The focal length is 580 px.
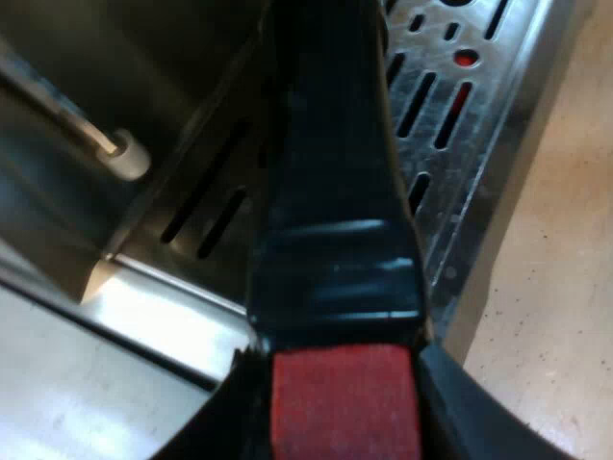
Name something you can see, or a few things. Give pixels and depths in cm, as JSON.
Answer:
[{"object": "handle", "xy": [330, 172], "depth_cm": 9.6}, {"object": "drip tray", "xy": [461, 105], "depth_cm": 23.9}]

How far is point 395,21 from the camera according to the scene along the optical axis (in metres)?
0.265

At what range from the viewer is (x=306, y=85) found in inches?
4.19

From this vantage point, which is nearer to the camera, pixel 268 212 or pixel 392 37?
pixel 268 212

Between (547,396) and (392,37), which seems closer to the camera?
(547,396)

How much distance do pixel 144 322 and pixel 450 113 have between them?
0.144 m

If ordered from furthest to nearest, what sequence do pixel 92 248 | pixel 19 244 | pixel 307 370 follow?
pixel 92 248 > pixel 19 244 > pixel 307 370

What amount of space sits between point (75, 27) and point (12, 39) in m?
0.022

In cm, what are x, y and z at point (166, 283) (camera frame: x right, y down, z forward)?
(-5.1, 1.9, 21.2)

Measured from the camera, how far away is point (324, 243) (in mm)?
88

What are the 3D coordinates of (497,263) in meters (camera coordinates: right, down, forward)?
(0.086, 0.015, 0.262)

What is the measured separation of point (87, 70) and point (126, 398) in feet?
0.352

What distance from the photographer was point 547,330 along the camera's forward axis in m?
0.245

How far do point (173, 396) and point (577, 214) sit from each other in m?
0.196

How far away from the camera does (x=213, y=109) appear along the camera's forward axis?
0.821 feet

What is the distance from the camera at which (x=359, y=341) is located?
85 mm

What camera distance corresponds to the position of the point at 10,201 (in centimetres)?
18.0

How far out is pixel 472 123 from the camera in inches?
9.20
